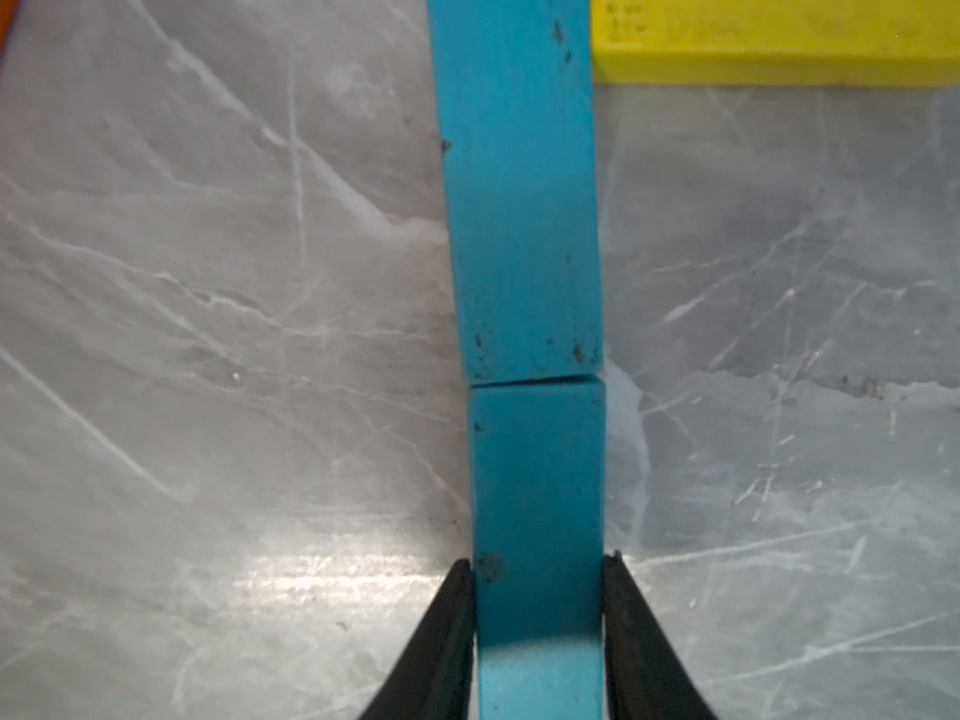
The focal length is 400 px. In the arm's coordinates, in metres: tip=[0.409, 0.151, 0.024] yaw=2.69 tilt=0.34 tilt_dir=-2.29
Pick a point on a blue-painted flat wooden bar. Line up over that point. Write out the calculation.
Blue-painted flat wooden bar: pixel (539, 498)
Going straight down, the gripper lands at: (543, 582)
Gap right in the picture ≈ -0.002 m
Gap up in the picture ≈ 0.022 m
Picture right, in the arm's axes = (cos(yaw), sin(yaw)) = (cos(2.69), sin(2.69)) = (-0.900, 0.436)
Picture up, in the arm's axes = (-sin(yaw), cos(yaw)) = (-0.436, -0.900)
Move = gap right × picture right + gap up × picture up = -0.002 × (-0.900, 0.436) + 0.022 × (-0.436, -0.900) = (-0.008, -0.021) m
Target = tip + move = (0.409, 0.151) + (-0.008, -0.021) = (0.401, 0.130) m
Distance to move = √((-0.008)² + (-0.021)²) = 0.022 m
Lined up before the move (within 0.02 m)? 0.022 ≥ 0.02, so no
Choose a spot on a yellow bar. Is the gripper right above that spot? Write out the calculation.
Yellow bar: pixel (787, 44)
Going straight down, the gripper lands at: (543, 582)
Gap right in the picture ≈ 0.048 m
Gap up in the picture ≈ 0.108 m
Picture right, in the arm's axes = (cos(yaw), sin(yaw)) = (cos(2.69), sin(2.69)) = (-0.900, 0.436)
Picture up, in the arm's axes = (-sin(yaw), cos(yaw)) = (-0.436, -0.900)
Move = gap right × picture right + gap up × picture up = 0.048 × (-0.900, 0.436) + 0.108 × (-0.436, -0.900) = (-0.090, -0.076) m
Target = tip + move = (0.409, 0.151) + (-0.090, -0.076) = (0.319, 0.075) m
Distance to move = √((-0.090)² + (-0.076)²) = 0.118 m
Lined up (within 0.02 m)? 0.118 ≥ 0.02, so no
